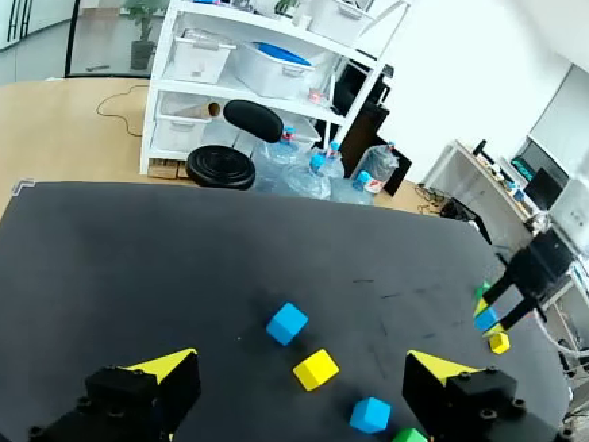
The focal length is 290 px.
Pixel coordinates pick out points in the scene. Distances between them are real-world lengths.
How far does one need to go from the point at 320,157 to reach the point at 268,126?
285 millimetres

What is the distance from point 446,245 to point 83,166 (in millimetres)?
1815

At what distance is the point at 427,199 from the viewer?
272.1 cm

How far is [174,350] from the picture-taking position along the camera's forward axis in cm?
23.7

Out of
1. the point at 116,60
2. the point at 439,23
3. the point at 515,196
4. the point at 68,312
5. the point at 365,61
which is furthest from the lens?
the point at 116,60

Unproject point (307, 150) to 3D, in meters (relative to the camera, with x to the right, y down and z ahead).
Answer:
(0.073, -0.411, 1.626)

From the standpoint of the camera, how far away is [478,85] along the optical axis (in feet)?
6.63

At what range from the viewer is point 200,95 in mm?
1389

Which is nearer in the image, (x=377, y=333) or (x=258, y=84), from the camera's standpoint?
(x=377, y=333)

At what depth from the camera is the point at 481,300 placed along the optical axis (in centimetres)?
36.9

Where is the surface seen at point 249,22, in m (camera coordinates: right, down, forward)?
(-0.213, -0.937, 1.085)

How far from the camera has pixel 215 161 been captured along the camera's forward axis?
3.866ft

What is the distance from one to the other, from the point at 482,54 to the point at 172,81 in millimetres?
2466

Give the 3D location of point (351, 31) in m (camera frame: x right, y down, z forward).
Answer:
(0.285, -0.989, 1.217)

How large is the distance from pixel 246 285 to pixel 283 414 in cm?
15.5

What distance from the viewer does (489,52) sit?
69.65 inches

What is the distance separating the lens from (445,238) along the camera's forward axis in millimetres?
657

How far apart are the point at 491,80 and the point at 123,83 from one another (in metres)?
3.57

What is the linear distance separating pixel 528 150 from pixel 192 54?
3.37 meters

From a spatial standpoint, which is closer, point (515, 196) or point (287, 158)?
point (287, 158)

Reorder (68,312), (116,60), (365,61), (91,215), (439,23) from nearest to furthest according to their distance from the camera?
(68,312), (91,215), (365,61), (439,23), (116,60)

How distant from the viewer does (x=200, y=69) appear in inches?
46.57

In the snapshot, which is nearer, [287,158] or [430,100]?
[287,158]
